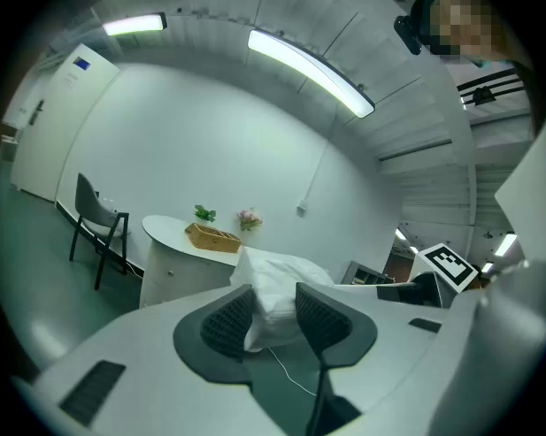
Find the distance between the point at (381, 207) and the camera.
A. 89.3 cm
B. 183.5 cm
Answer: B
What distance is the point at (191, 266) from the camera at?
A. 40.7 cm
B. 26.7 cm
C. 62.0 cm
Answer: C
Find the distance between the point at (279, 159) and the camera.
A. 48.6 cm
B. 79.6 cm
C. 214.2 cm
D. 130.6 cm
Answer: D
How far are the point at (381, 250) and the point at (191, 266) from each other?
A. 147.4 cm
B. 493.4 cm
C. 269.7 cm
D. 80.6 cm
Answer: C
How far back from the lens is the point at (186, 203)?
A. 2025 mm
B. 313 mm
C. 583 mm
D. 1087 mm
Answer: D
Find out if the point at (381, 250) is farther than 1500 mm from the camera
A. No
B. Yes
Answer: B
